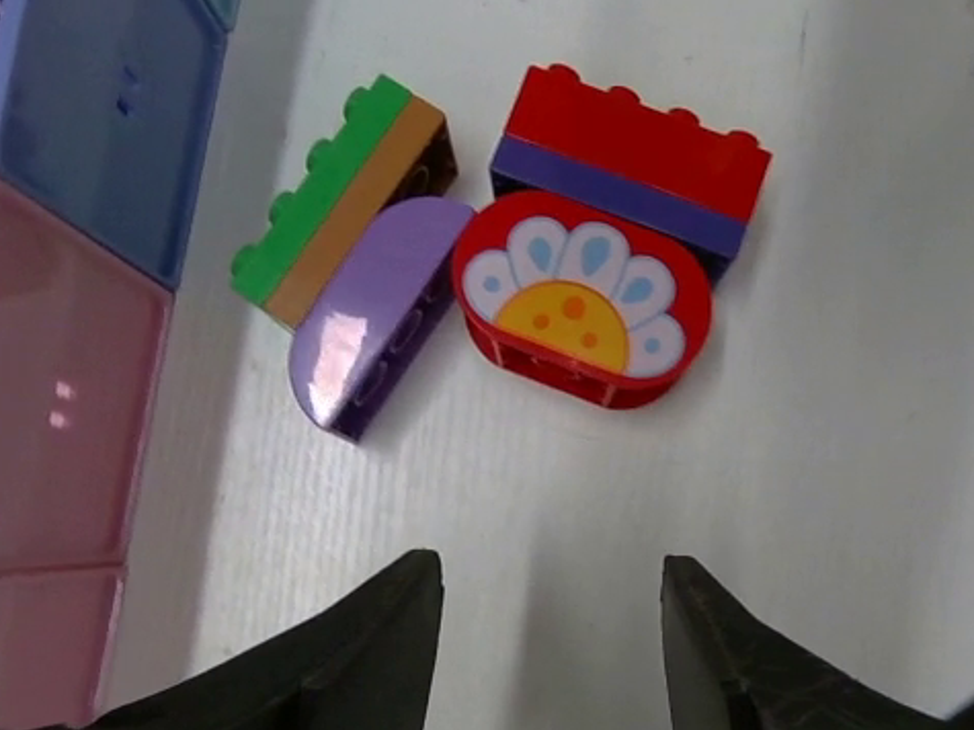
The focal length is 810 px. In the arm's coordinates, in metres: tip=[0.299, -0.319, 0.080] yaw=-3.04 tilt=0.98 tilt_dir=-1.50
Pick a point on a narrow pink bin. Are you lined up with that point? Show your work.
Narrow pink bin: pixel (52, 327)
Spot straight below the gripper: (549, 570)
Gap right in the picture ≈ -0.106 m
Gap up in the picture ≈ 0.052 m
Picture right, in the arm's axes = (cos(yaw), sin(yaw)) = (cos(-3.04), sin(-3.04)) = (-0.995, -0.101)
Picture up, in the arm's axes = (-sin(yaw), cos(yaw)) = (0.101, -0.995)
Move = gap right × picture right + gap up × picture up = -0.106 × (-0.995, -0.101) + 0.052 × (0.101, -0.995) = (0.111, -0.041) m
Goal = tip + move = (0.299, -0.319) + (0.111, -0.041) = (0.410, -0.360) m
Distance to move = √(0.111² + (-0.041)²) = 0.118 m
Lined up (within 0.02 m)? 0.118 ≥ 0.02, so no
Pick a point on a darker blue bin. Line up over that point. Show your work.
Darker blue bin: pixel (74, 87)
Spot straight below the gripper: (549, 570)
Gap right in the picture ≈ -0.098 m
Gap up in the picture ≈ 0.100 m
Picture right, in the arm's axes = (cos(yaw), sin(yaw)) = (cos(-3.04), sin(-3.04)) = (-0.995, -0.101)
Picture up, in the arm's axes = (-sin(yaw), cos(yaw)) = (0.101, -0.995)
Move = gap right × picture right + gap up × picture up = -0.098 × (-0.995, -0.101) + 0.100 × (0.101, -0.995) = (0.108, -0.090) m
Goal = tip + move = (0.299, -0.319) + (0.108, -0.090) = (0.407, -0.409) m
Distance to move = √(0.108² + (-0.090)²) = 0.141 m
Lined up before the move (within 0.02 m)? 0.141 ≥ 0.02, so no
